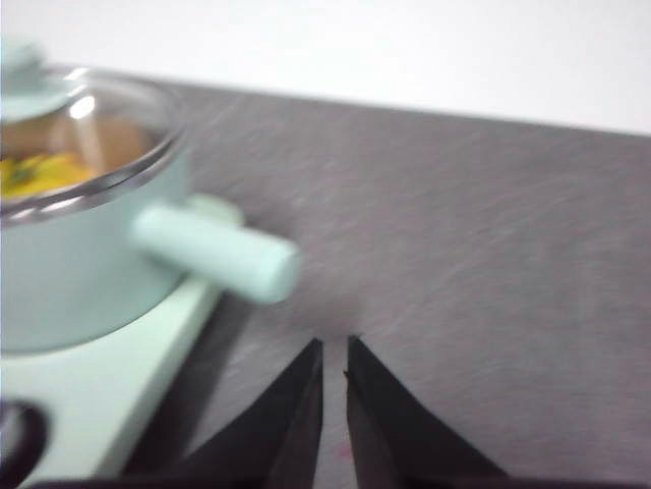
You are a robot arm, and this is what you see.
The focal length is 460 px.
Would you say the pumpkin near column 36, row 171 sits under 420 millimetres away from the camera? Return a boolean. true
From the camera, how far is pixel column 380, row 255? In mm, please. 411
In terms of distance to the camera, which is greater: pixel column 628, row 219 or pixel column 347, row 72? pixel column 347, row 72
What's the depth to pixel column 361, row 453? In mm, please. 100
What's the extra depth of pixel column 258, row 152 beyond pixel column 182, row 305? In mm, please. 281
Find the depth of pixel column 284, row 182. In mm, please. 502
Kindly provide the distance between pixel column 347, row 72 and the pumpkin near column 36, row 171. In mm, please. 489
